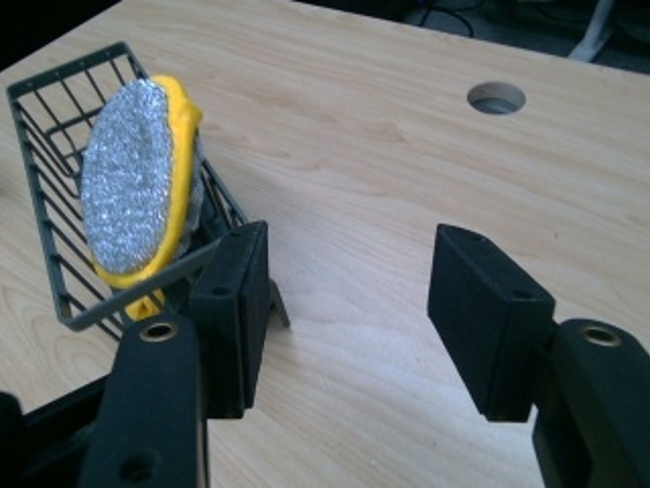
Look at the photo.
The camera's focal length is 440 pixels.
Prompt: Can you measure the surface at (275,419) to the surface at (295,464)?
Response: 2.6 centimeters

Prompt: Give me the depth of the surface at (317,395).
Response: 25.5 centimeters

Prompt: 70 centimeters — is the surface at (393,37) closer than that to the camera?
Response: yes

